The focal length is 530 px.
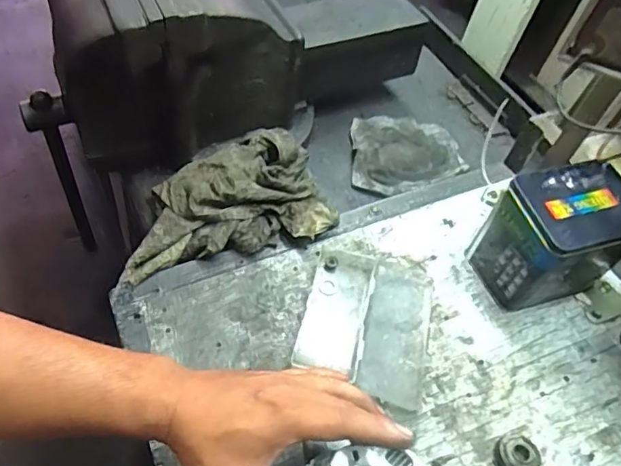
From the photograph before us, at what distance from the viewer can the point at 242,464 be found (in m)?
0.371

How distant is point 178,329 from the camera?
0.598 meters

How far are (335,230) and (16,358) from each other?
17.42 inches

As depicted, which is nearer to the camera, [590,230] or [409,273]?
[590,230]

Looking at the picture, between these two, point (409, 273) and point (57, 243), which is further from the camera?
point (57, 243)

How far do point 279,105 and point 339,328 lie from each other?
13.40 inches

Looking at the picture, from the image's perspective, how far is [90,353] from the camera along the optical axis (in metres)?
0.387

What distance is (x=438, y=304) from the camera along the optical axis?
667 mm

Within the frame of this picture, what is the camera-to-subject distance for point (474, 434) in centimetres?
58.1

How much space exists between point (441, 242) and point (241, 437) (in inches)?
16.88

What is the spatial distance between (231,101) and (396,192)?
0.269 metres

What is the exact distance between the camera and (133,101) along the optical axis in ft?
2.119

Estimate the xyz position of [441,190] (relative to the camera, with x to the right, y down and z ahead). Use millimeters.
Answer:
(178, -60, 784)

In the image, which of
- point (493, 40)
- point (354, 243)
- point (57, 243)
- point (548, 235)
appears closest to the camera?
point (548, 235)

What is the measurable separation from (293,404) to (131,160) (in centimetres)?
48.8

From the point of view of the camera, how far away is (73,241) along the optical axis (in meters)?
1.674

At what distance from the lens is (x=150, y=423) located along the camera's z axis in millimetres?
383

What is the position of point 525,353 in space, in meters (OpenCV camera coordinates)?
(0.233, 0.132, 0.644)

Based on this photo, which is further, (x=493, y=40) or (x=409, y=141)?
(x=493, y=40)

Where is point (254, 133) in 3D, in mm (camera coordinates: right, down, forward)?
(-78, -135, 712)

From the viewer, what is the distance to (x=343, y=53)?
76.0 cm

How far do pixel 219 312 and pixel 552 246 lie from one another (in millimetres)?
354

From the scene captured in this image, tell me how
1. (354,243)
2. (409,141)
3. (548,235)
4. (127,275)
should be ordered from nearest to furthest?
(548,235) < (127,275) < (354,243) < (409,141)
